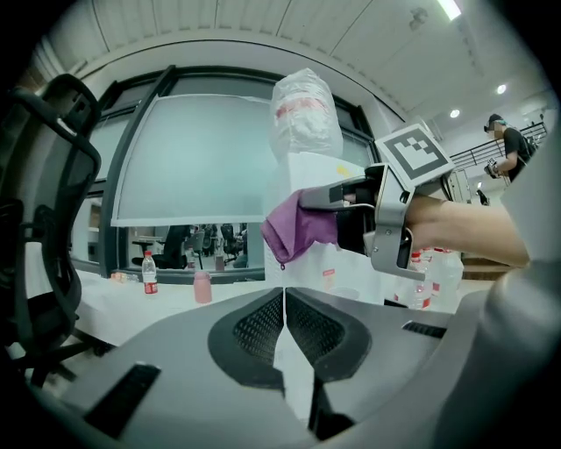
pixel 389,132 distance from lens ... 113.5 cm.
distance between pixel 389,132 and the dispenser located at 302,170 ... 183.4 cm.
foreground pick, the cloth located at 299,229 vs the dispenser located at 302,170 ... The cloth.
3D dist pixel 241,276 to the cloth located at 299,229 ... 69.8 cm.
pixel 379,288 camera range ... 30.5 cm.
